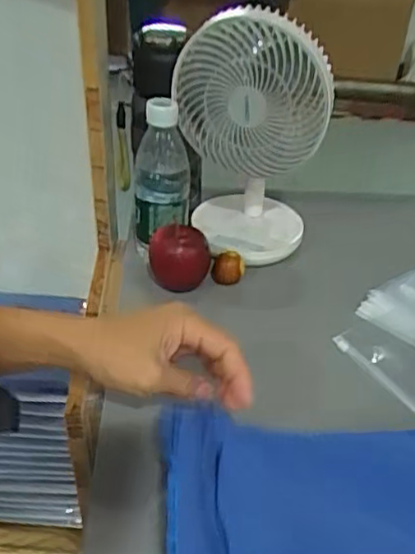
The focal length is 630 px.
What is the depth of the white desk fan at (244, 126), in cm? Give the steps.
Edge pixels: (272, 11), (213, 253)
Real span ≈ 26.5 cm
Span in pixels = sqrt((272 - 213)^2 + (253 - 11)^2) = 249 px
Distance from the camera = focal length * real span / span in pixels = 630 * 26.5 / 249 = 67.0 cm
